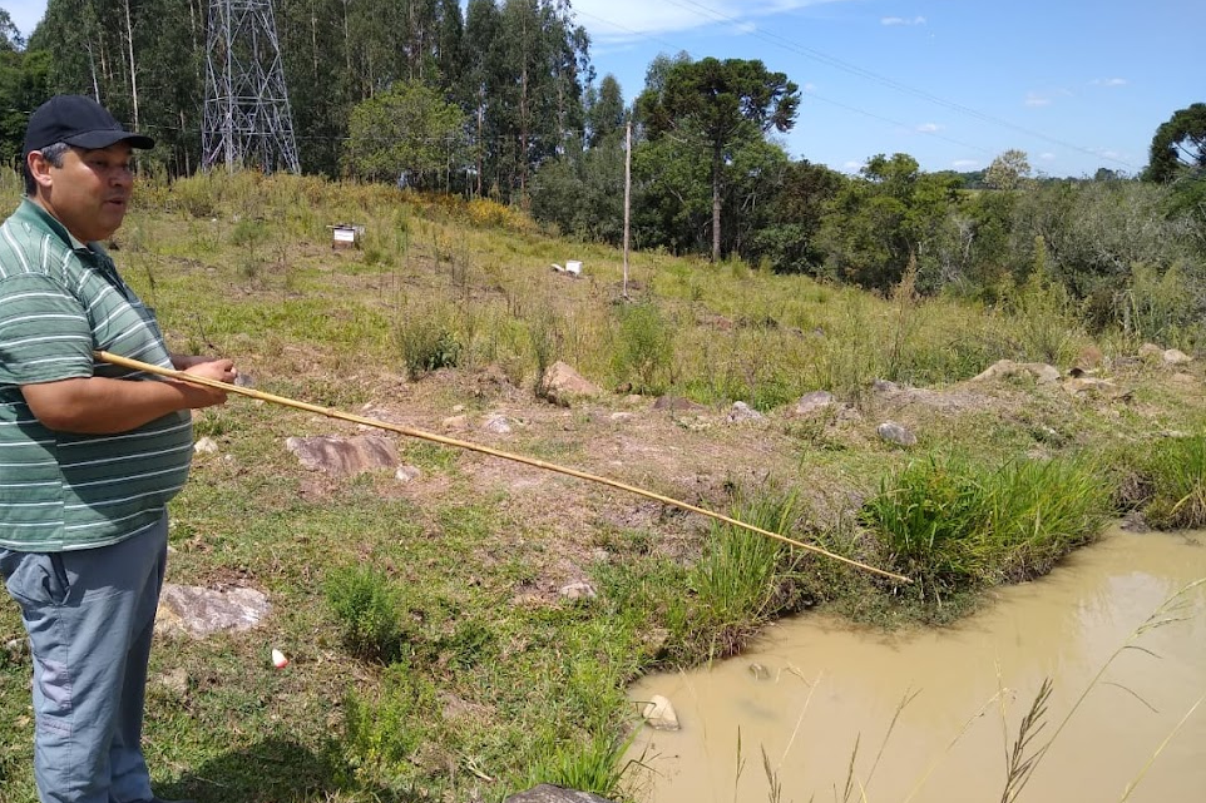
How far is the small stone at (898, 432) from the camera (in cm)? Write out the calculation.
Endpoints: (877, 427), (916, 442)
Physical size ≈ 29.0 cm
Apparent size = √((916 - 877)² + (442 - 427)²) = 42 px
Focal length ≈ 880 px
Depth = focal length · physical size / apparent size = 880 · 29.0 / 42 = 607.6 cm
